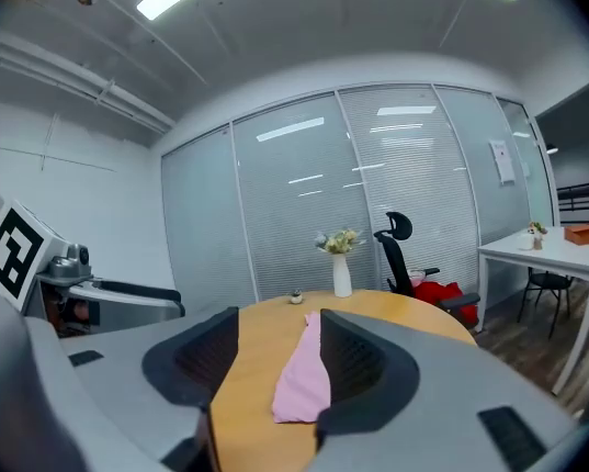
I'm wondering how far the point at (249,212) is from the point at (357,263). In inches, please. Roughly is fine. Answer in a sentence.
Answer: The actual distance between the point at (357,263) and the point at (249,212) is close to 40 in.
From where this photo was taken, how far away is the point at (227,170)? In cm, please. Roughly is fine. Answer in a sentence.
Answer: Along the camera's viewing axis, the point at (227,170) is 141 cm out.
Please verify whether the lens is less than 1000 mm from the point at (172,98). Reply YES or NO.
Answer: NO.
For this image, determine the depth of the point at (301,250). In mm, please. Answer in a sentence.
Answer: In camera coordinates, the point at (301,250) has a depth of 1373 mm.
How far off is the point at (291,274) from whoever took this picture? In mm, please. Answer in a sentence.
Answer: Looking through the camera, the point at (291,274) is about 1394 mm away.
